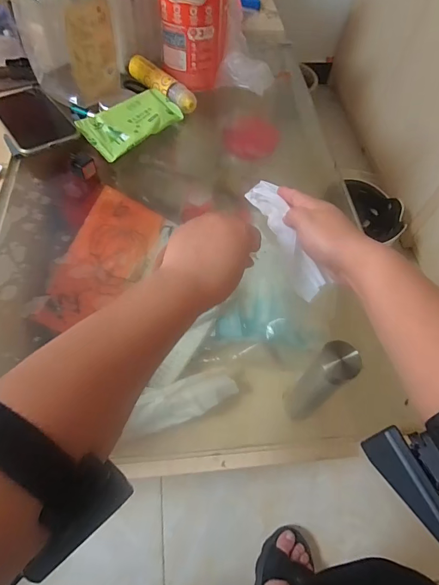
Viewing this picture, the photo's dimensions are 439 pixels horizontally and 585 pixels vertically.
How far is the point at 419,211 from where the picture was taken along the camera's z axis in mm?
995

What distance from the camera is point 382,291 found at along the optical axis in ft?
0.927

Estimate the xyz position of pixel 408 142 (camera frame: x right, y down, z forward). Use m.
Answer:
(0.537, -0.424, 1.011)

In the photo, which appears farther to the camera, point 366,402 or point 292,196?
point 366,402

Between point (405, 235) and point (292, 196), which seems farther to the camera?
point (405, 235)

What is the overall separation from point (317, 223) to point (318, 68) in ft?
5.035

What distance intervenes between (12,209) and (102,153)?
0.129m

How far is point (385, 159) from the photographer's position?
113.4 centimetres

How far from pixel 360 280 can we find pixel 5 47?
679 millimetres

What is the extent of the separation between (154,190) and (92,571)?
0.675 meters

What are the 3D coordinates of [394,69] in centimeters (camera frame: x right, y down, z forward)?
(51.3, -65.4, 104.4)

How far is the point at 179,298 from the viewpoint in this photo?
10.15 inches

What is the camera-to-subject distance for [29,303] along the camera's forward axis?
35.2cm

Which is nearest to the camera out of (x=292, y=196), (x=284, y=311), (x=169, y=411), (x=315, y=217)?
(x=315, y=217)

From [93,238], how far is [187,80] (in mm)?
281

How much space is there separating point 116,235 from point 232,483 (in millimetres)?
548

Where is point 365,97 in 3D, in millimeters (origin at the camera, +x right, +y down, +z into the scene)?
(497, -666, 1214)

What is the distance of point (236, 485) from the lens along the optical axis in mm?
718

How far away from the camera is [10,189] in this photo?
1.404 feet

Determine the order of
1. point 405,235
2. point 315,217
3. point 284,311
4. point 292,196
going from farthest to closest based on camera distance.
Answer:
point 405,235, point 284,311, point 292,196, point 315,217

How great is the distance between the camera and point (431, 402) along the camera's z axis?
231 mm

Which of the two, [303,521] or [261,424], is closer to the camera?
[261,424]

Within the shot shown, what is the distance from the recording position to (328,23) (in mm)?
1378
